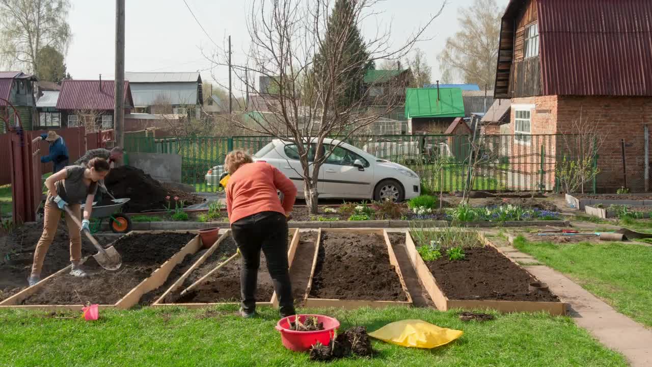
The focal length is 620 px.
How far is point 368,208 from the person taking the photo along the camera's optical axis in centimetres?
1248

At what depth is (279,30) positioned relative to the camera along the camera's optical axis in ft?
37.1

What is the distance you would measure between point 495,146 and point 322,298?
1418 centimetres

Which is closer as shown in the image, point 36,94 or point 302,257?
point 302,257

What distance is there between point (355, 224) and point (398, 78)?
11.2 feet

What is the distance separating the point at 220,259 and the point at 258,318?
10.8ft

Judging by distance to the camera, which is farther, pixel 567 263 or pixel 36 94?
pixel 36 94

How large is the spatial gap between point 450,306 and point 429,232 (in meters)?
3.31

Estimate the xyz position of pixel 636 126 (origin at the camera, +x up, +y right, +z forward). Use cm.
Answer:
(165, 903, 1794)

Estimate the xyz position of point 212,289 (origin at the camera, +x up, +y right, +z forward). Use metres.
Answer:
(-1.19, -1.27, 6.91)

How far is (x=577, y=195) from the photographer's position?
15164 mm

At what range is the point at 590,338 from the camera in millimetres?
5234

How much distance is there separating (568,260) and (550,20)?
11840mm

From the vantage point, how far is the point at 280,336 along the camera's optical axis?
5102mm

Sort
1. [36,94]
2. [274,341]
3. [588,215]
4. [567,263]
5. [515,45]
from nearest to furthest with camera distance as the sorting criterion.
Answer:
[274,341]
[567,263]
[588,215]
[515,45]
[36,94]

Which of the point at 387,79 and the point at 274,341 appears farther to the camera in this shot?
the point at 387,79

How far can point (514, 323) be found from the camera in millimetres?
5531

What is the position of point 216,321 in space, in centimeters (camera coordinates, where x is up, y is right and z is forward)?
(-125, -99, 558)

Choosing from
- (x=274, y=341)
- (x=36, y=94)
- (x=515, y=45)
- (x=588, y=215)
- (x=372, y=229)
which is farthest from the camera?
(x=36, y=94)

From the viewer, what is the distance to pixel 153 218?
1210 centimetres

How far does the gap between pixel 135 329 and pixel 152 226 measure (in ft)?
21.9

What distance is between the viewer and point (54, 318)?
5.70 metres

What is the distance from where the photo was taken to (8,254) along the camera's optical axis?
29.3ft
